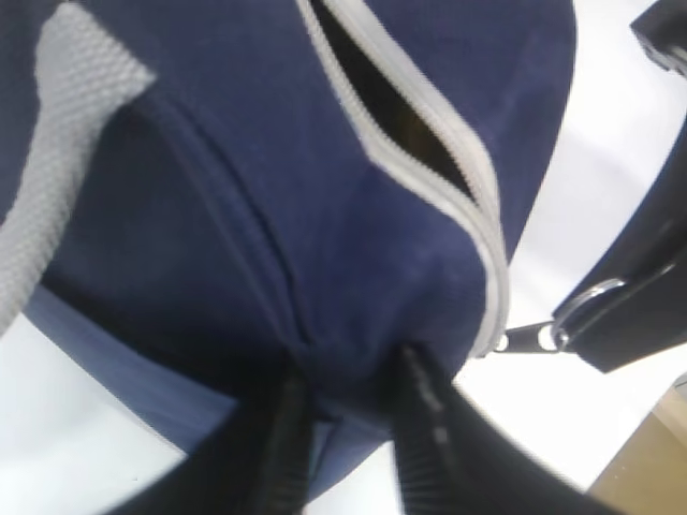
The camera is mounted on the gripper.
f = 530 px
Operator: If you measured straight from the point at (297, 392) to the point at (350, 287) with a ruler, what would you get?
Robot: 2.2 centimetres
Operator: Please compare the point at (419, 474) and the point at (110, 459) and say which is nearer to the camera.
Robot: The point at (419, 474)
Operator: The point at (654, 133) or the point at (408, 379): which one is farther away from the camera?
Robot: The point at (654, 133)
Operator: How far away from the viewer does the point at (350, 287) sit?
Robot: 10.1 centimetres
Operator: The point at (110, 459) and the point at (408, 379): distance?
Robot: 18.0 centimetres
